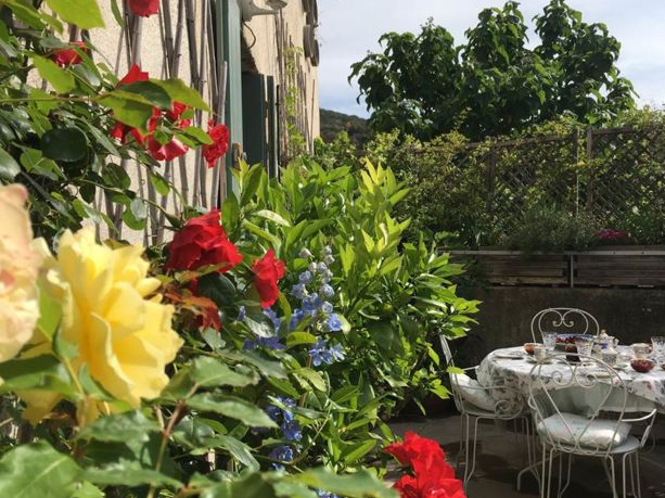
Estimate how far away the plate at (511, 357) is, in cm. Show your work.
Edges: (494, 356), (525, 356)
True size ≈ 18.2 cm
Size in pixels = 525 − 494 = 31 px
Focal length ≈ 720 px
Depth = focal length × true size / size in pixels = 720 × 18.2 / 31 = 422.7 cm
